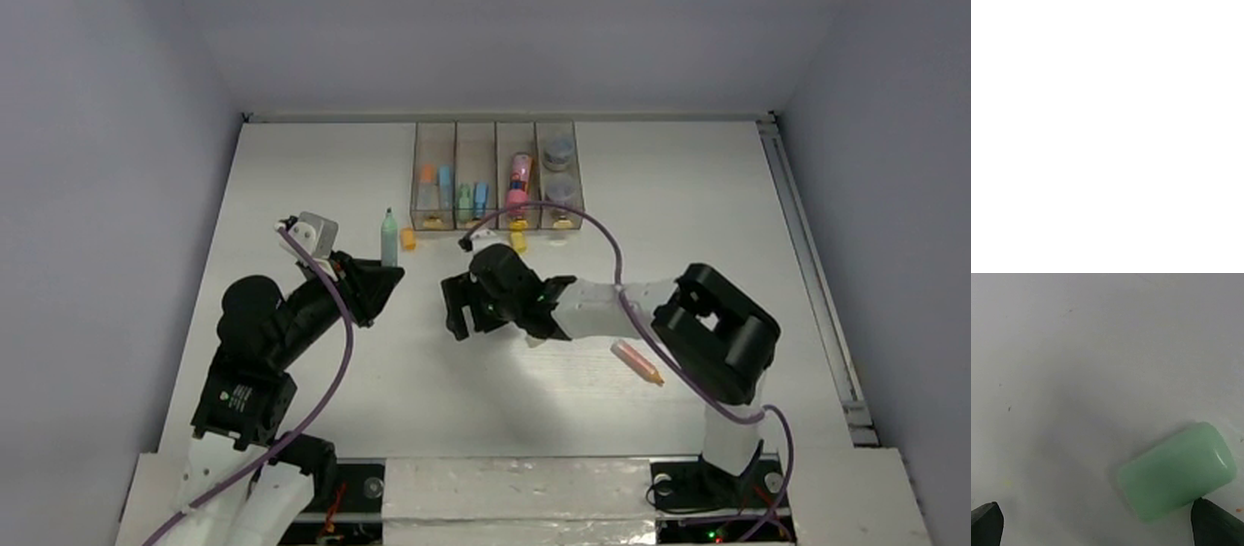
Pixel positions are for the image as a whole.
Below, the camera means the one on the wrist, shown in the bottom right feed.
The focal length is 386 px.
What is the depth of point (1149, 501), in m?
0.149
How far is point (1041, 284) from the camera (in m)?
0.157
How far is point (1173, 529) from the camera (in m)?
0.153
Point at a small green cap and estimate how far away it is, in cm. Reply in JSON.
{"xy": [1178, 471], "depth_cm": 14.5}
